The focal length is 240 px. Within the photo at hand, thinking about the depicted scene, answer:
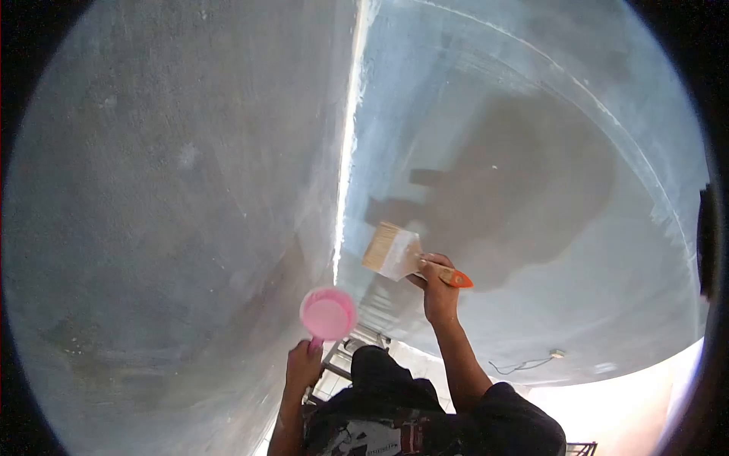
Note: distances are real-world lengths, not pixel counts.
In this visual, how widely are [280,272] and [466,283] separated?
0.452m

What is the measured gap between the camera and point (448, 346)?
1.244 ft

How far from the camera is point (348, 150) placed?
60.8 cm

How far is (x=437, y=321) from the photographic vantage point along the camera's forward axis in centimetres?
39.4

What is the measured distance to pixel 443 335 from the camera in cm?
38.6

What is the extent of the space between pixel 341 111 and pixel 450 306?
0.465 m

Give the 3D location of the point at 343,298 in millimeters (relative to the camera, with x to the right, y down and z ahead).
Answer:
(-38, 148, 607)

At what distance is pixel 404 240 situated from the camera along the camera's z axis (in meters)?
0.442

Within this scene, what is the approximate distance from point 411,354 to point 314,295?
1955 mm

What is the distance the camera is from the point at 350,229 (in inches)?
36.79

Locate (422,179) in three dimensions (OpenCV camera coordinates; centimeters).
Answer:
(16.6, -16.2, 57.7)

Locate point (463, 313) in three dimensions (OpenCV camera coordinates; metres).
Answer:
(0.503, 0.342, 1.009)

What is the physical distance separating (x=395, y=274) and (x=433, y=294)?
0.276 feet

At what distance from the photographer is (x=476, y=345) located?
4.097ft

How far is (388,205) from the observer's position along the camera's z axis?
0.707 metres

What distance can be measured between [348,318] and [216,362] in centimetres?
36.2

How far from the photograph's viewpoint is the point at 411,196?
632 mm
